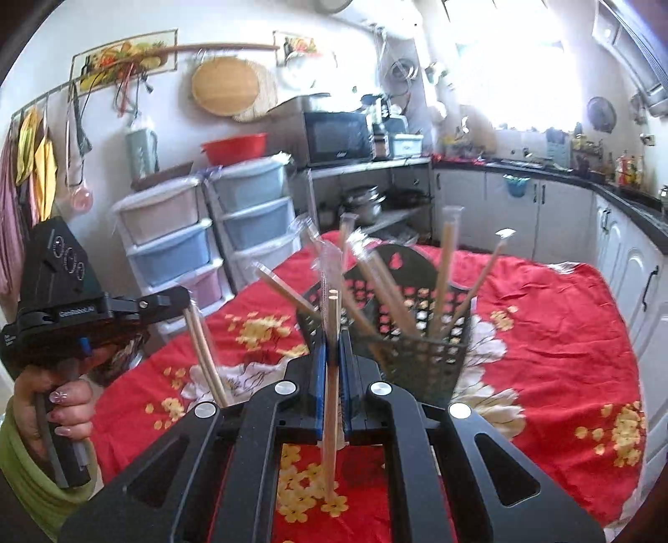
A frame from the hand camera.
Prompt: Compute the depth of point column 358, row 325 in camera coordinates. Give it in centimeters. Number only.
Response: 23.7

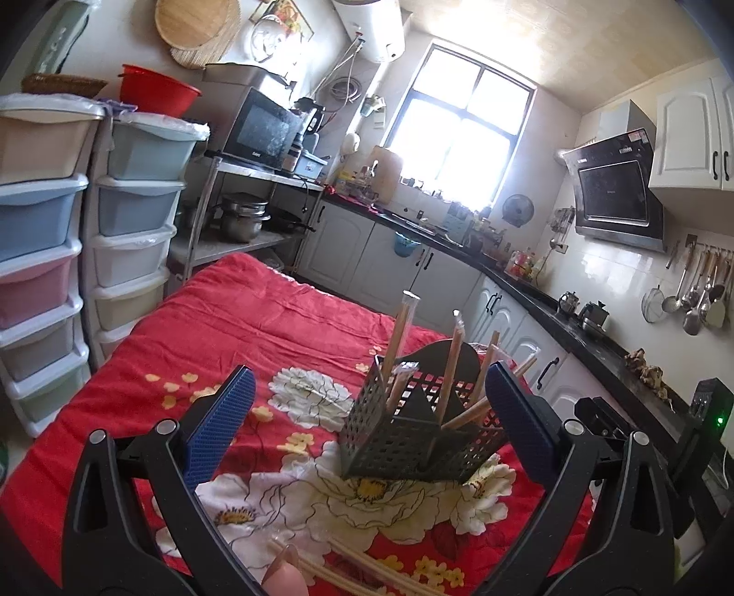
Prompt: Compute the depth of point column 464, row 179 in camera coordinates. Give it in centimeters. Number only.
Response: 232.1

